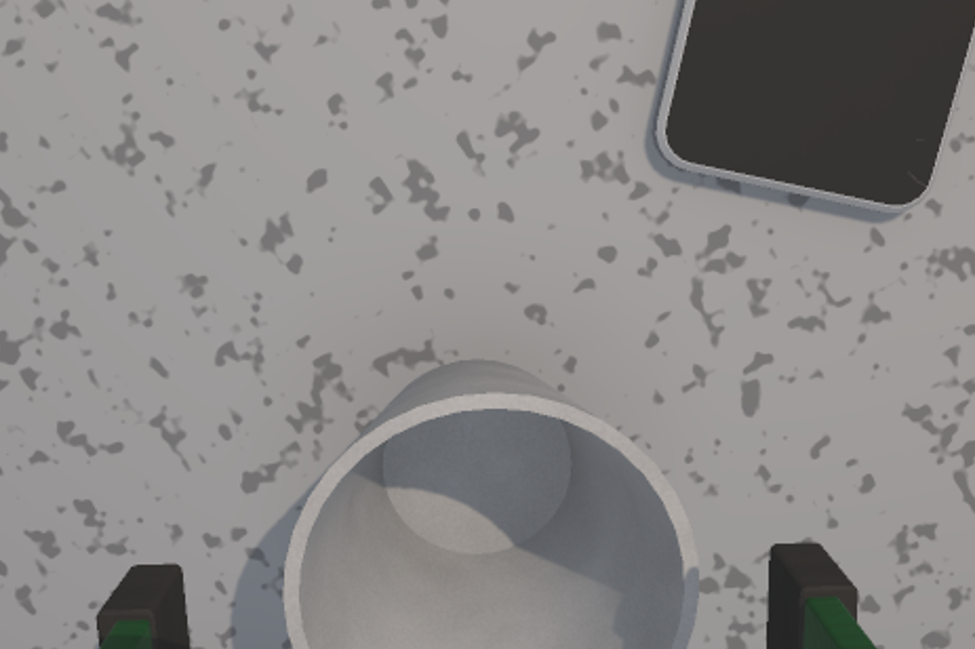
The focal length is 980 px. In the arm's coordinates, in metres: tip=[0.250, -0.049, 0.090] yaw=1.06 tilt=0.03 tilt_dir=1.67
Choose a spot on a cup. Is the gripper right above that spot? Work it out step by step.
Cup: pixel (489, 578)
Where the gripper would land: (463, 439)
Gap right in the image ≈ 0.006 m
Gap up in the image ≈ -0.033 m
Image right, in the arm's axes = (cos(yaw), sin(yaw)) = (cos(1.06), sin(1.06)) = (0.489, 0.872)
Image up, in the arm's axes = (-sin(yaw), cos(yaw)) = (-0.872, 0.489)
Move = gap right × image right + gap up × image up = 0.006 × (0.489, 0.872) + (-0.033) × (-0.872, 0.489) = (0.032, -0.011) m
Goal = tip + move = (0.250, -0.049) + (0.032, -0.011) = (0.282, -0.060) m
Length of the move = √(0.032² + (-0.011)²) = 0.034 m
Lined up (within 0.02 m)? 0.034 ≥ 0.02, so no
